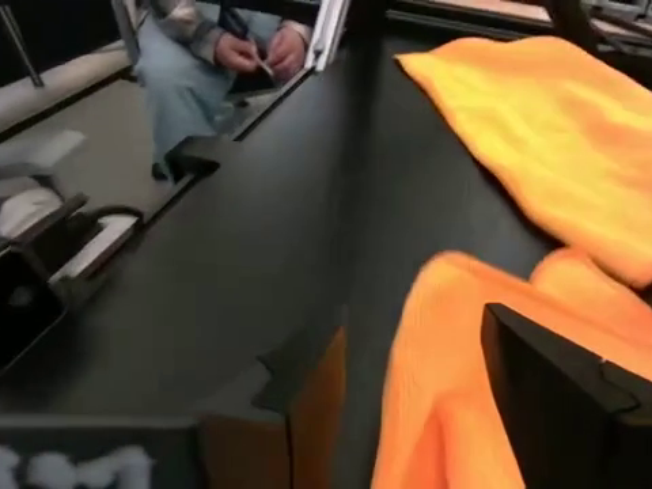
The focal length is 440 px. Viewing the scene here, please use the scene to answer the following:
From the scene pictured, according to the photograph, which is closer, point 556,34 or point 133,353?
point 133,353

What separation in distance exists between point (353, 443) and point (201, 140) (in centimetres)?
22.8

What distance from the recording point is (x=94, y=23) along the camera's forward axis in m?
2.234

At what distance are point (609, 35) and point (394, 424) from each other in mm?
420

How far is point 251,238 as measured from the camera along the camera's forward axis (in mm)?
249

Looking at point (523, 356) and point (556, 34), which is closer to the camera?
point (523, 356)

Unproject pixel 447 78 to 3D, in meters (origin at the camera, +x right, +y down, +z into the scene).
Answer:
(0.103, -0.141, 0.363)

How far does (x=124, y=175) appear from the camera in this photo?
1644mm

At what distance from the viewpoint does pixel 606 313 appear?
198 mm

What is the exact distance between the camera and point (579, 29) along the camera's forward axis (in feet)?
1.228

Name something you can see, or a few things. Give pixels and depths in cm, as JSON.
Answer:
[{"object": "seated person", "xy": [226, 49], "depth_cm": 106.1}]

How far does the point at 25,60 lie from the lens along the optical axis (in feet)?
6.617

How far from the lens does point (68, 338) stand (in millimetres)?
207

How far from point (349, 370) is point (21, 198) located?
0.658 m

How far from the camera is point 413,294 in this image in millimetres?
210

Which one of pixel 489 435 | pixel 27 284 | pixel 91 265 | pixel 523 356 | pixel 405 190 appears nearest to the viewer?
pixel 523 356

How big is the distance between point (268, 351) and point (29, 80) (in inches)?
93.83

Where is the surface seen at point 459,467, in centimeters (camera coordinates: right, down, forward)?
(4.9, 8.2, 15.5)
